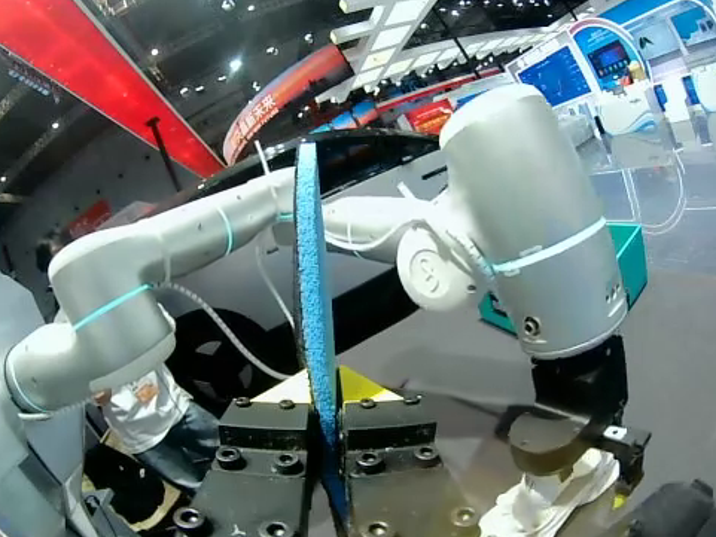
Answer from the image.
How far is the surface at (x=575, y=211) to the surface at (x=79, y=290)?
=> 17.9in
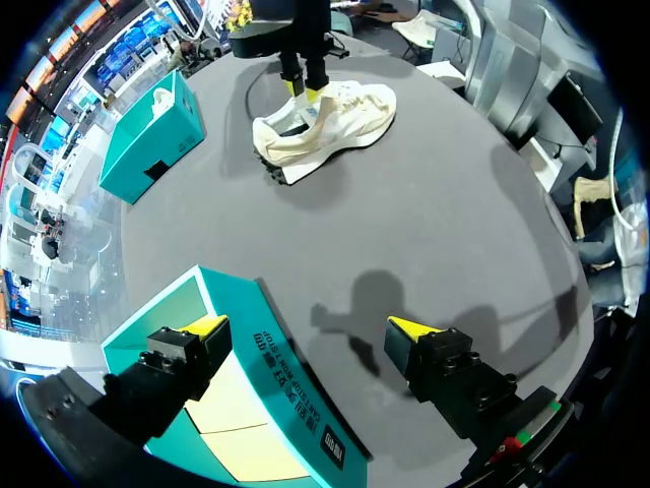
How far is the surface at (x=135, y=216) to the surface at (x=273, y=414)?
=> 23.2in
